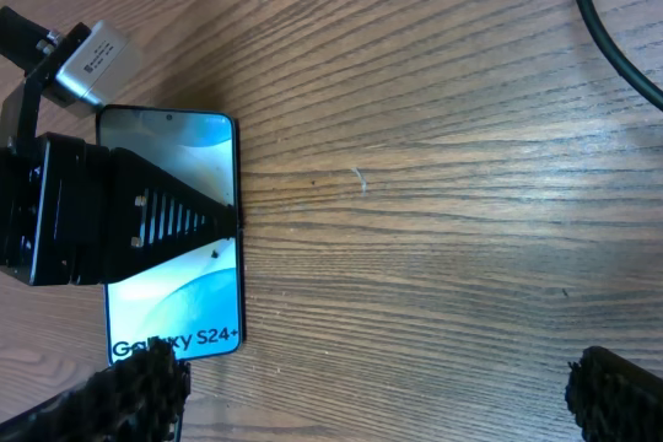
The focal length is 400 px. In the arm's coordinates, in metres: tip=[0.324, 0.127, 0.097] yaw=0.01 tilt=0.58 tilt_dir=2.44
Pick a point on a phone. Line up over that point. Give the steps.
Phone: pixel (176, 302)
Spot straight below the gripper: (487, 281)
Error right in the picture ≈ -0.188 m
Error up in the picture ≈ -0.028 m
Picture right, in the arm's axes = (cos(yaw), sin(yaw)) = (cos(0.01), sin(0.01)) = (1.000, 0.010)
Picture up, in the arm's axes = (-sin(yaw), cos(yaw)) = (-0.010, 1.000)
Move = error right * picture right + error up * picture up = -0.188 * (1.000, 0.010) + (-0.028) * (-0.010, 1.000) = (-0.188, -0.030) m
Target = tip + move = (0.324, 0.127) + (-0.188, -0.030) = (0.136, 0.097) m
Length of the move = sqrt((-0.188)^2 + (-0.030)^2) = 0.190 m
Lined up already (within 0.02 m)? 0.190 >= 0.02, so no
